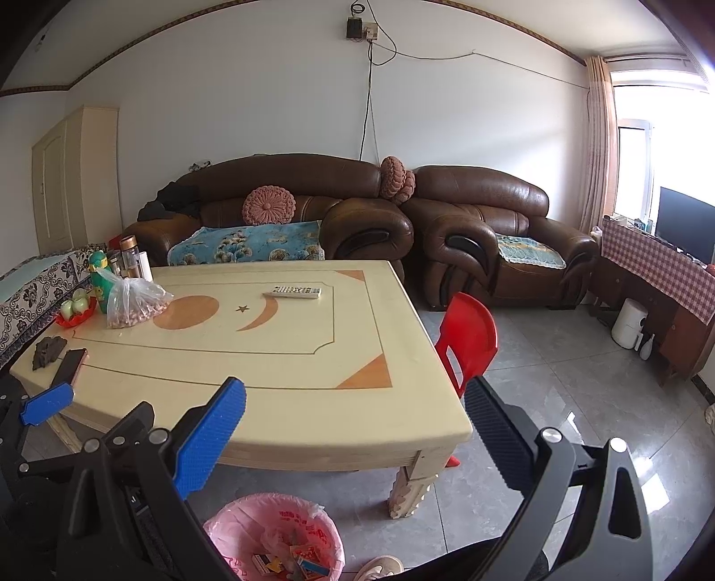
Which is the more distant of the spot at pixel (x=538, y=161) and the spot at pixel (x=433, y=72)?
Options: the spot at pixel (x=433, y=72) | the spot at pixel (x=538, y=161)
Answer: the spot at pixel (x=538, y=161)
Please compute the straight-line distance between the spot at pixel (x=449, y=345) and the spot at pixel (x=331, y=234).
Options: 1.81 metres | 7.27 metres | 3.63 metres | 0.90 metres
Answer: 0.90 metres
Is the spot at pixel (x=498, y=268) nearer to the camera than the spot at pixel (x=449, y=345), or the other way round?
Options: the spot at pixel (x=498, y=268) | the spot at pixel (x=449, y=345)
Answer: the spot at pixel (x=449, y=345)
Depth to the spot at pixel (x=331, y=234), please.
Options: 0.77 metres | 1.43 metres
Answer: 1.43 metres
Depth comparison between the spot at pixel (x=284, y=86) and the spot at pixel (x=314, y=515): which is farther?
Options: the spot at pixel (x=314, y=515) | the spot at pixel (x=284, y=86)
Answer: the spot at pixel (x=284, y=86)
